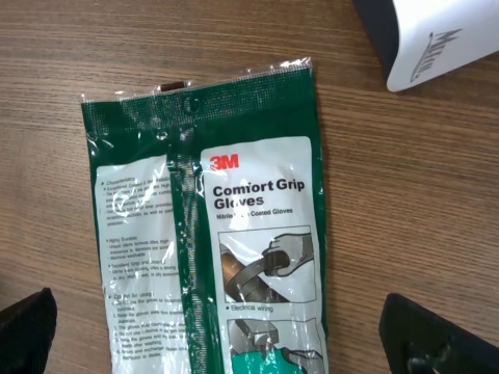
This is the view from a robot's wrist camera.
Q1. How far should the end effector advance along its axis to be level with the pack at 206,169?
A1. 104 mm

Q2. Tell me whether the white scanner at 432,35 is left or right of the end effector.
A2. right

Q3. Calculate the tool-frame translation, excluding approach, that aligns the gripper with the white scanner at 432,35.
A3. right 86 mm / up 70 mm

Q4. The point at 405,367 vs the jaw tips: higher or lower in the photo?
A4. lower

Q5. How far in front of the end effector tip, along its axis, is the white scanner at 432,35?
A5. 76 mm

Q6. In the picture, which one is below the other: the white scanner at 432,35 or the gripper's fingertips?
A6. the gripper's fingertips

